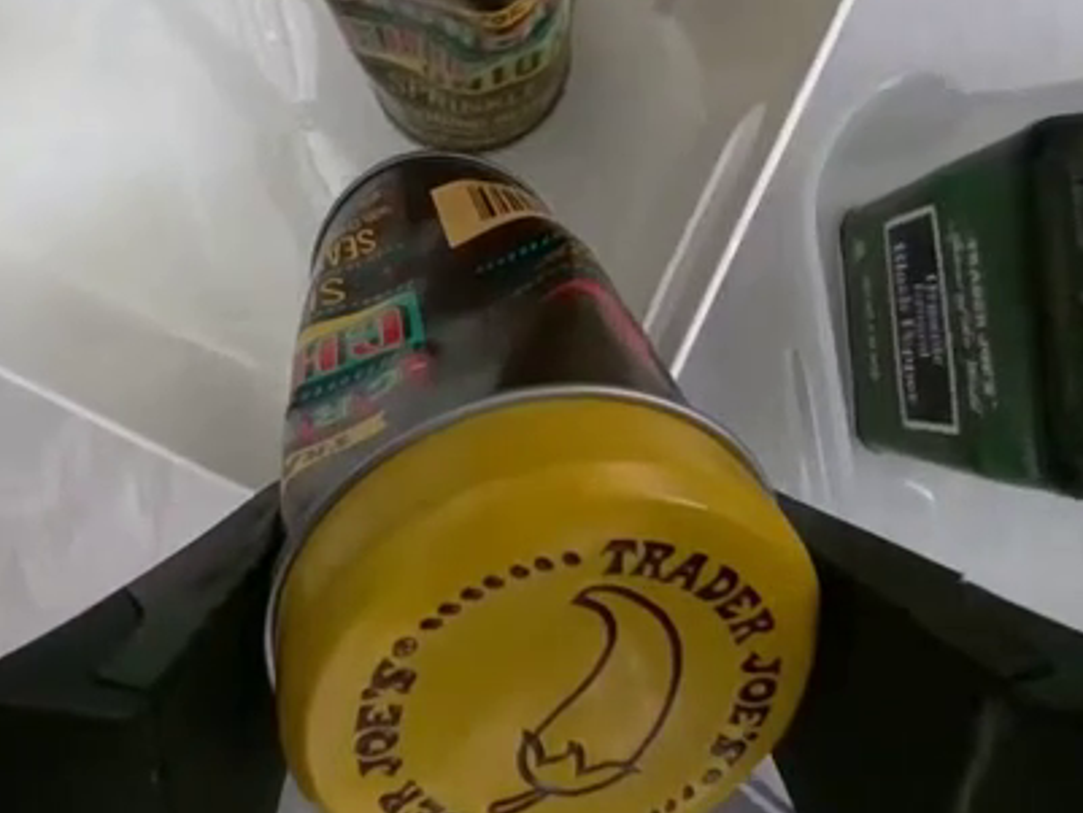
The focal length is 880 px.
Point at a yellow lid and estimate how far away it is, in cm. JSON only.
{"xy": [544, 617], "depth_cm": 6.8}
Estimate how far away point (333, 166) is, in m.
0.22
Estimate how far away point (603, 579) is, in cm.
6.7
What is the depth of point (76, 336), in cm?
22.4
